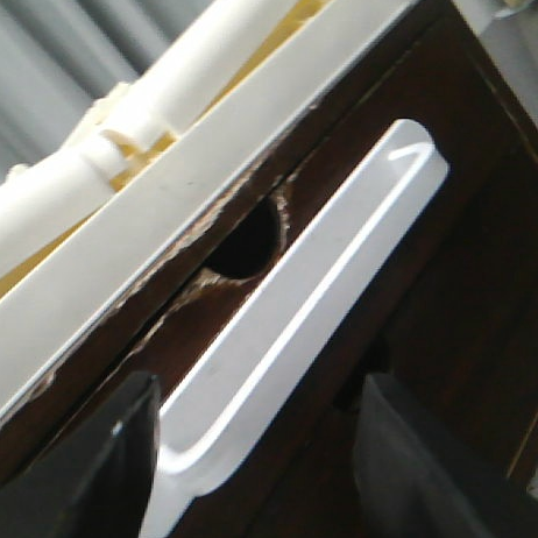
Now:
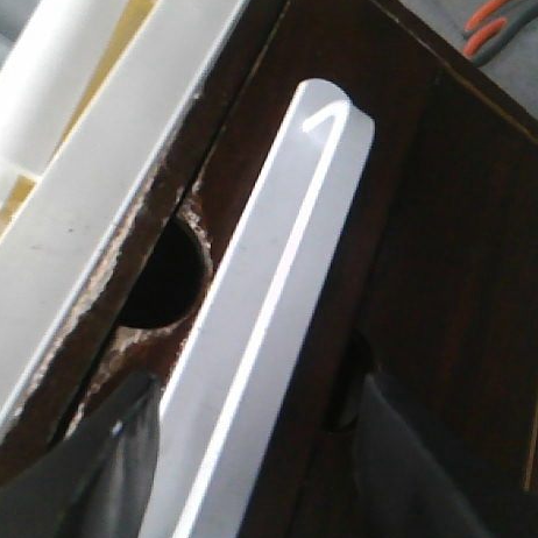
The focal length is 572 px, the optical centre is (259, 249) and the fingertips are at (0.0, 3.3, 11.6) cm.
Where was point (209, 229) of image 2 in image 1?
[291, 215]
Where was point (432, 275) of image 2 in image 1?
[459, 311]
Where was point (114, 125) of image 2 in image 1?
[245, 112]
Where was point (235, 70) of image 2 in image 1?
[349, 95]
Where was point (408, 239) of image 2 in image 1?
[447, 274]
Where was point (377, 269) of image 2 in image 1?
[414, 291]
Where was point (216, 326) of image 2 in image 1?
[276, 291]
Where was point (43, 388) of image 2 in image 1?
[141, 293]
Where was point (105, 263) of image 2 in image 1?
[208, 215]
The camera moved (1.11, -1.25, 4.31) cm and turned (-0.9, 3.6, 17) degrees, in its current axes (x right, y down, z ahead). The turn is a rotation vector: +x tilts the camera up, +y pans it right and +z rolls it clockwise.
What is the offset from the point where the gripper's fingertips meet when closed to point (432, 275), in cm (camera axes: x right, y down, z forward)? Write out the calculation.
Match in image 1: (459, 311)
Lens distortion: small
With the camera's turn undone = (459, 311) rotated by (0.9, -3.6, -17) degrees = (428, 246)
Shift in y = 246 - 275 = -29 px
Pixels from centre = 246 - 249 = -3 px
Depth = (focal length * move down - pixels from centre * move ahead) / shift = (572 * (-1.25) - (-3) * 4.31) / (-29) = (-715 - (-12.93)) / (-29) = -702.07 / (-29) = 24.2 cm
Right of the camera = (x - centre x) * depth / focal length = (432 - 259) * 24.2 / 572 = 7.3 cm
Down from the camera = (y - centre y) * depth / focal length = (275 - 249) * 24.2 / 572 = 1.1 cm
From the fingertips = (right, down, depth) - fingertips = (7.3, 1.1, 24.2) - (0.0, 3.3, 11.6) = (7.3, -2.2, 12.6) cm
If I closed now, would that point be between the fingertips? no
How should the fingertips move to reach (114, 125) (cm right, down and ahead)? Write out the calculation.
Match in image 1: (245, 112)
Lens distortion: small
With the camera's turn undone = (245, 112) rotated by (0.9, -3.6, -17) degrees = (168, 117)
Shift in x = 168 - 114 = 54 px
Pixels from centre = 168 - 259 = -91 px
Depth = (focal length * move right - pixels from centre * move ahead) / shift = (572 * 1.11 - (-91) * 4.31) / 54 = (634.92 - (-392.21)) / 54 = 1027.13 / 54 = 19.0 cm
Right of the camera = (x - centre x) * depth / focal length = (114 - 259) * 19.0 / 572 = -4.8 cm
Down from the camera = (y - centre y) * depth / focal length = (125 - 249) * 19.0 / 572 = -4.1 cm
From the fingertips = (right, down, depth) - fingertips = (-4.8, -4.1, 19.0) - (0.0, 3.3, 11.6) = (-4.8, -7.4, 7.4) cm
If I closed now, would that point be between the fingertips? no
